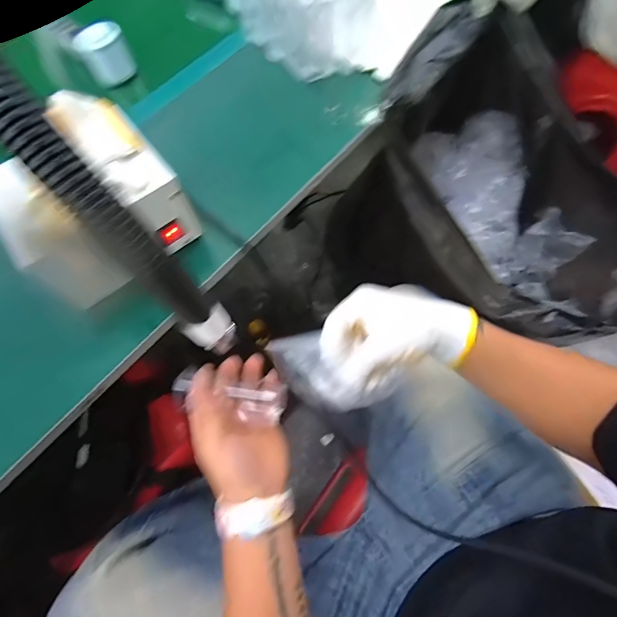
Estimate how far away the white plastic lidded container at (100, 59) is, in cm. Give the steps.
Edges: (88, 25), (125, 83)
Actual size: about 10.2 cm
Apparent size = sqrt((125 - 88)^2 + (83 - 25)^2) = 69 px
Focal length: about 380 px
Distance = focal length * actual size / apparent size = 380 * 10.2 / 69 = 56.2 cm
